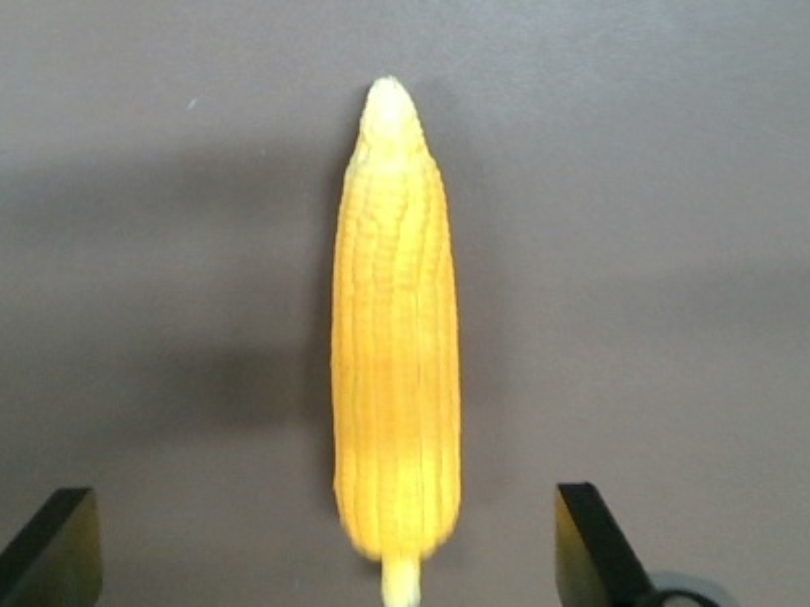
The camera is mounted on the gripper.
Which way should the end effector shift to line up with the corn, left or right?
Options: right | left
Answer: right
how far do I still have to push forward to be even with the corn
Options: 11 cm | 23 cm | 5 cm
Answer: 11 cm
